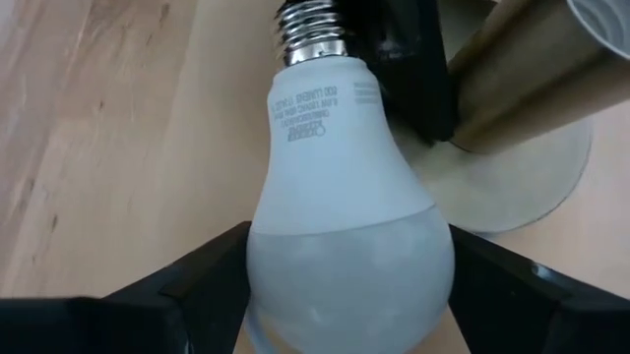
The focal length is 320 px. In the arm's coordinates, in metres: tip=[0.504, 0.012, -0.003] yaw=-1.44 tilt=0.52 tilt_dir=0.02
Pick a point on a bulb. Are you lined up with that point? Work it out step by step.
Bulb: pixel (350, 264)
Spot straight below the gripper: (346, 231)
Offset right in the picture ~ -0.003 m
Offset up in the picture ~ -0.008 m
Picture right, in the arm's axes = (cos(yaw), sin(yaw)) = (cos(-1.44), sin(-1.44)) = (0.130, -0.991)
Picture up, in the arm's axes = (-sin(yaw), cos(yaw)) = (0.991, 0.130)
Move = offset right * picture right + offset up * picture up = -0.003 * (0.130, -0.991) + (-0.008) * (0.991, 0.130) = (-0.008, 0.002) m
New position = tip + move = (0.504, 0.012) + (-0.008, 0.002) = (0.496, 0.014) m
Length of the move = sqrt((-0.008)**2 + 0.002**2) = 0.008 m
Lined up (within 0.02 m)? 0.008 < 0.02, so yes
